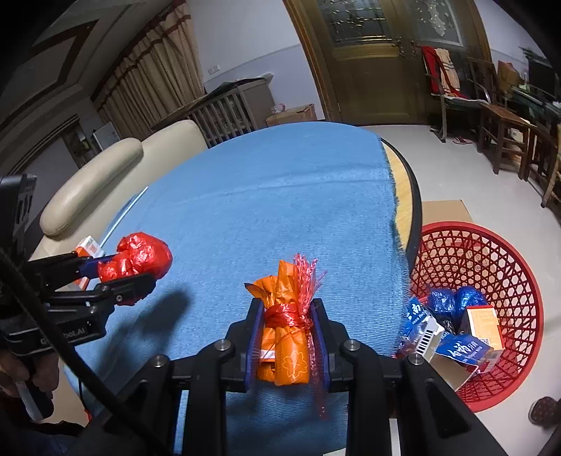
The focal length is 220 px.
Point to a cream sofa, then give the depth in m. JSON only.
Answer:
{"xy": [116, 168], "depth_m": 0.576}

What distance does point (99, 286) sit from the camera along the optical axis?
0.353ft

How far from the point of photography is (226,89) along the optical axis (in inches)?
62.61

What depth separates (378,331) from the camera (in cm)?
13.7

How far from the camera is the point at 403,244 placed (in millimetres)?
176

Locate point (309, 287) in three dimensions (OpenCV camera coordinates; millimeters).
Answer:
(14, 22, 114)

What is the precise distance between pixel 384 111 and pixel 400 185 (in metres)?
2.419

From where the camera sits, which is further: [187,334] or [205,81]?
[205,81]

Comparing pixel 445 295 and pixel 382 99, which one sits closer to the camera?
pixel 445 295

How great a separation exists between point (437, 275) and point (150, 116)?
12.819 feet

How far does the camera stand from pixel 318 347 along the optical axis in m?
0.085

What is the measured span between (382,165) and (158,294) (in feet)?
1.191

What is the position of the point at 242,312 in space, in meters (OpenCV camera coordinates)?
(-0.037, 0.059, 0.187)

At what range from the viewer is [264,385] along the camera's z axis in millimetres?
134

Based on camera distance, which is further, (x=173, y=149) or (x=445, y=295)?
(x=173, y=149)

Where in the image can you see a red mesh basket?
(505, 267)

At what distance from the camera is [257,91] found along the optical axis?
5.959 ft

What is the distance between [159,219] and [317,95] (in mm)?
2376

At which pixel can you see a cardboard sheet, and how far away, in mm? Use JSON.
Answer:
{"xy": [445, 210], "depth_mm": 392}

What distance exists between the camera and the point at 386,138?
5.677 feet
